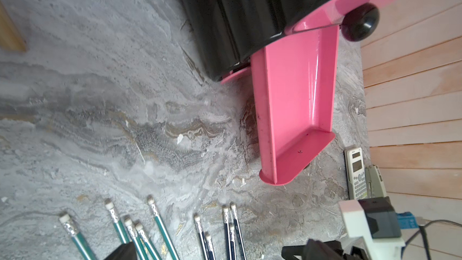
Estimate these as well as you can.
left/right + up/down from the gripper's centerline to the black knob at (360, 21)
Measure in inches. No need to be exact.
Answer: right 5, up 4
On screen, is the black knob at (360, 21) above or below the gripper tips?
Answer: above
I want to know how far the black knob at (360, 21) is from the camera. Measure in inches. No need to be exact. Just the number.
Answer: 7
